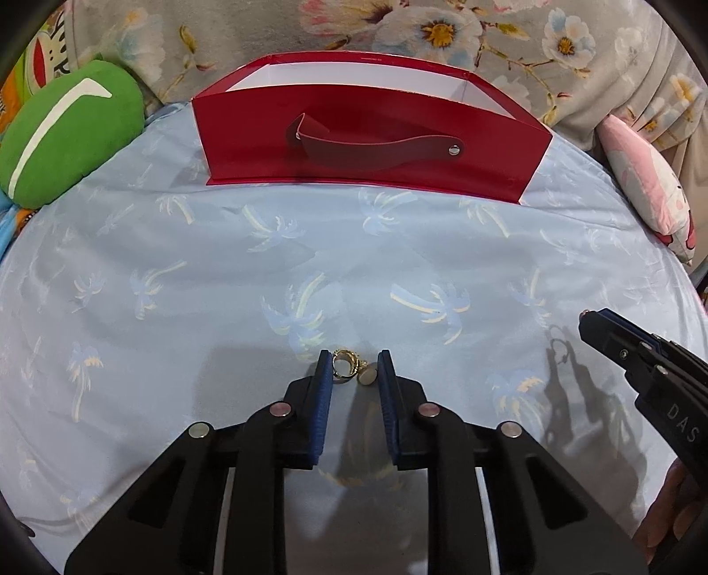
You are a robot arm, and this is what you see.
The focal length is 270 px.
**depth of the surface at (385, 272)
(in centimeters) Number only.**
16.7

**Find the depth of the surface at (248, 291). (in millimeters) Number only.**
150

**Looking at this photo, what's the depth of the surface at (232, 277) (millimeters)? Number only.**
156

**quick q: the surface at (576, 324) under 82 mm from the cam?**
no

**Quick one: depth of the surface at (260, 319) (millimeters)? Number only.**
141

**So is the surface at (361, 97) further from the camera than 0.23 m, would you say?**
no

